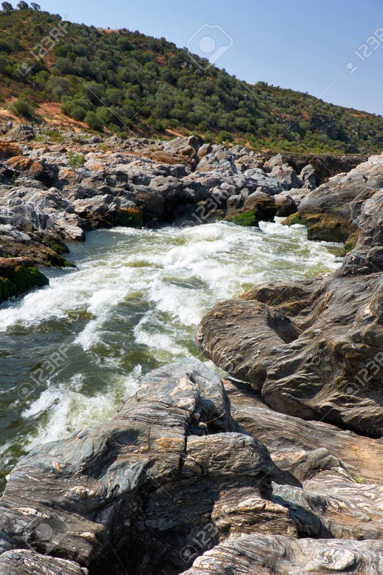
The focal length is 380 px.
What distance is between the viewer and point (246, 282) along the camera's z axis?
46.7 feet

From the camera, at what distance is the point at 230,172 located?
33812 mm

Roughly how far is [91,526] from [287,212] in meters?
28.5

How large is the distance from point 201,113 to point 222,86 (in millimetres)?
17689

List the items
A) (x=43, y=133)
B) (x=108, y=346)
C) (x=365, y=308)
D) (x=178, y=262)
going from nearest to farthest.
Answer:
(x=365, y=308) < (x=108, y=346) < (x=178, y=262) < (x=43, y=133)

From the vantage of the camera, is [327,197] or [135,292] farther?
[327,197]

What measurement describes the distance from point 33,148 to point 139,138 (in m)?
17.9

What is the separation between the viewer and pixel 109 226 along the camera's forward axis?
23016 mm

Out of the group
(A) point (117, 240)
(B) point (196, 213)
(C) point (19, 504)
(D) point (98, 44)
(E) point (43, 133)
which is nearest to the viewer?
(C) point (19, 504)

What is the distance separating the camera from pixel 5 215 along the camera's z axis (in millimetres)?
16078

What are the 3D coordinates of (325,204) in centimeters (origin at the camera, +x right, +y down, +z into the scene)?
(766, -475, 2177)

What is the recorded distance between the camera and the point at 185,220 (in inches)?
1018

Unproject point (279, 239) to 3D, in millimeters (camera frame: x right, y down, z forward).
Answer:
(5106, -2816, 22109)

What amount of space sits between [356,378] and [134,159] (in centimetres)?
2960

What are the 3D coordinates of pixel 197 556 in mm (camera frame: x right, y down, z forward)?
(52, 2346, 3314)

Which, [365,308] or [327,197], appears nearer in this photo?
[365,308]

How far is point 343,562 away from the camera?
8.68 feet

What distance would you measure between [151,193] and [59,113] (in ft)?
99.0

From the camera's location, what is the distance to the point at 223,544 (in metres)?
2.95

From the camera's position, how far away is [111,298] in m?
12.8

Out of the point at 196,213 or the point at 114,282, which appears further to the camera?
the point at 196,213

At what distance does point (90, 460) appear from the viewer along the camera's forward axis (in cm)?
354

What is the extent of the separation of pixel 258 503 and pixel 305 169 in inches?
1691
